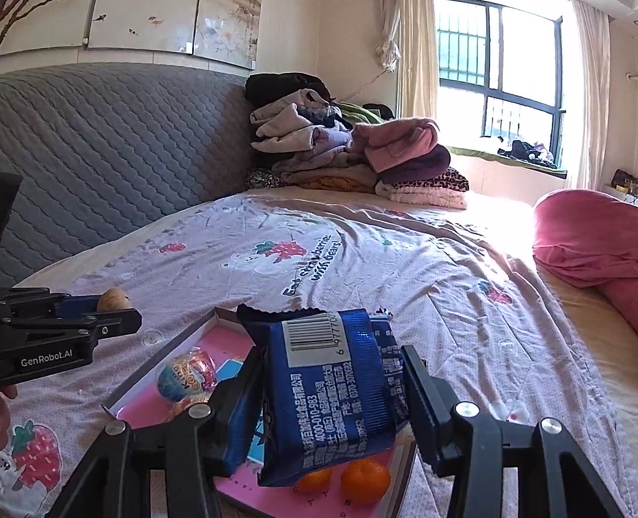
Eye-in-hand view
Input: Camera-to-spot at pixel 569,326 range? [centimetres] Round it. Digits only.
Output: 37
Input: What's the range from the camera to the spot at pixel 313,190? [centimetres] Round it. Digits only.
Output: 123
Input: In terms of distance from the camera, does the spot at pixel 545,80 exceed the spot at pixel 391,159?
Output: Yes
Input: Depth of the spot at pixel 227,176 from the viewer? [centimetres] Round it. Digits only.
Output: 124
